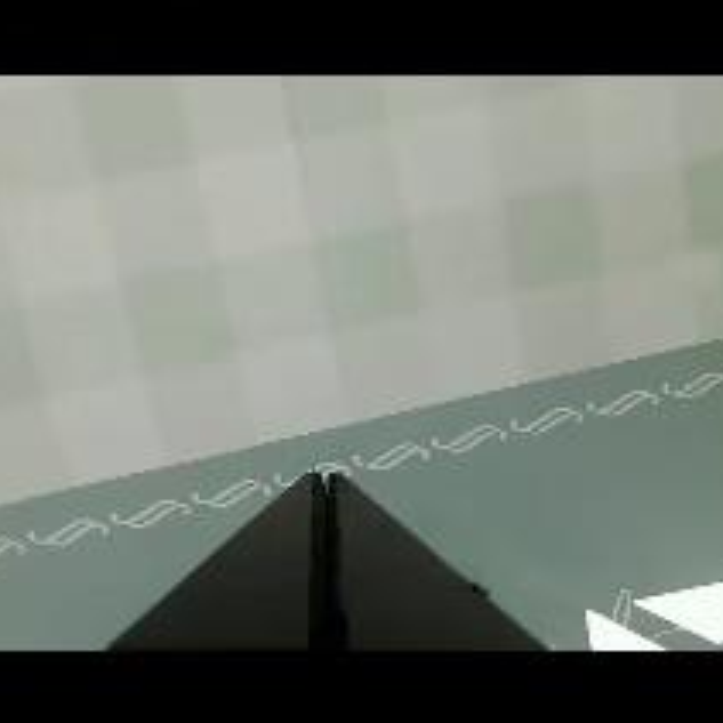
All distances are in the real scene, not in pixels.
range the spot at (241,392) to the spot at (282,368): 2.0 centimeters
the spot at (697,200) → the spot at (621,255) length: 3.9 centimeters
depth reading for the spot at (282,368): 33.8 centimeters
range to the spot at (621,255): 35.0 centimeters
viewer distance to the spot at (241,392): 33.8 centimeters
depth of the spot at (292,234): 32.9 centimeters
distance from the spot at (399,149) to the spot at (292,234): 5.4 centimeters
